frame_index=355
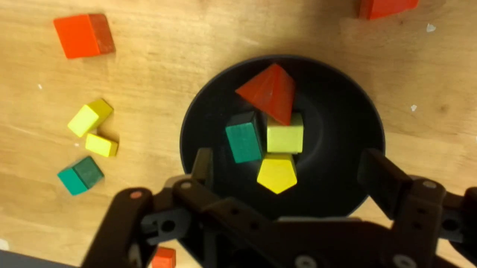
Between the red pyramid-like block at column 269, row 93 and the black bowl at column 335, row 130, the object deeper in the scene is the black bowl.
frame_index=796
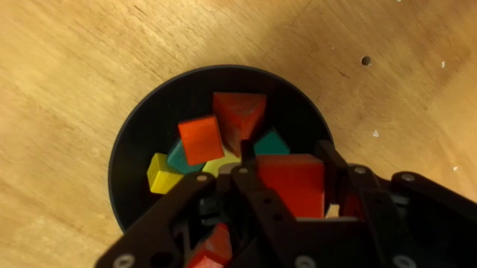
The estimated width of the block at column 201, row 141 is 2.9 cm.
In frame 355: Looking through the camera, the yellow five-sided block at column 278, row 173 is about 26.2 cm away.
